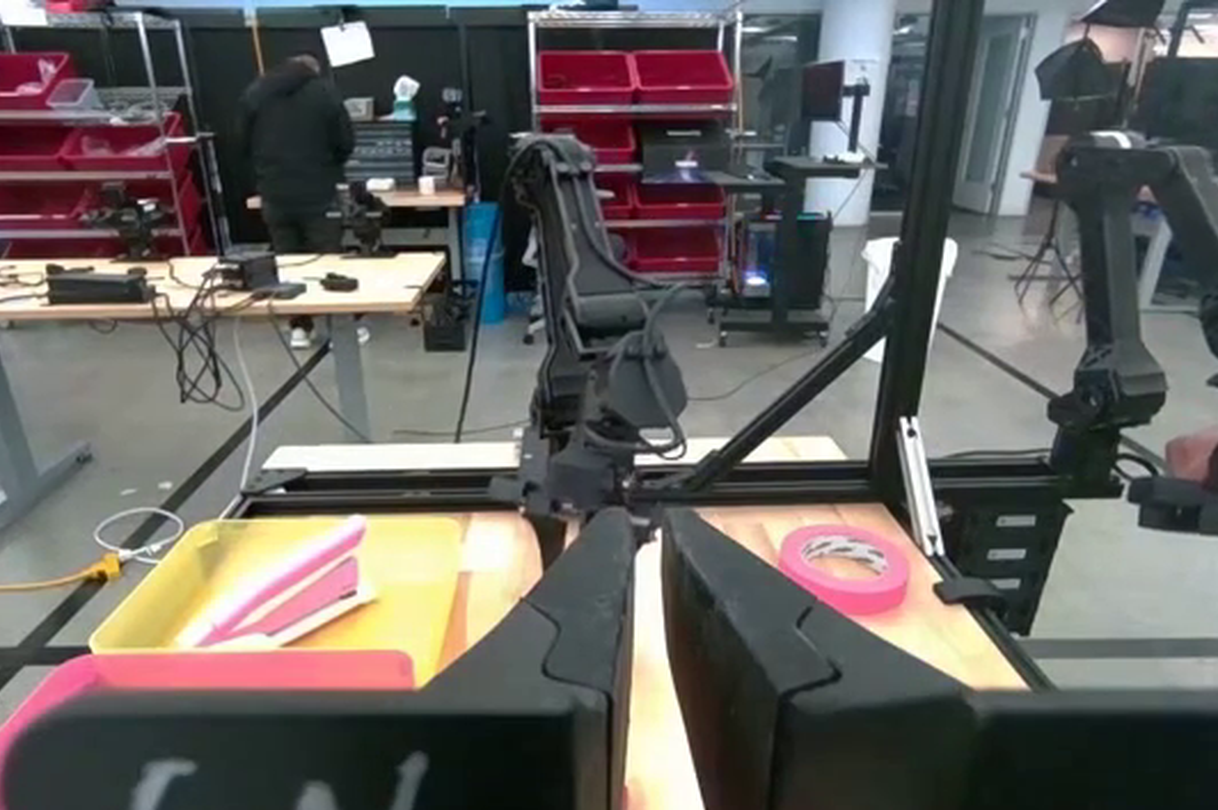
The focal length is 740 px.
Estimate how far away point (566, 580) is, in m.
0.080
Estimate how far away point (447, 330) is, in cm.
243.0
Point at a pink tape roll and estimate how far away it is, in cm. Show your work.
Pixel: (859, 596)
Endpoints: (779, 556), (907, 582)
Size in pixels = sqrt((907 - 779)**2 + (582 - 556)**2) = 131 px
Actual size ~ 11.6 cm
Distance from the camera = focal length * actual size / size in pixels = 740 * 11.6 / 131 = 65.5 cm
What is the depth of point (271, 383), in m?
3.481
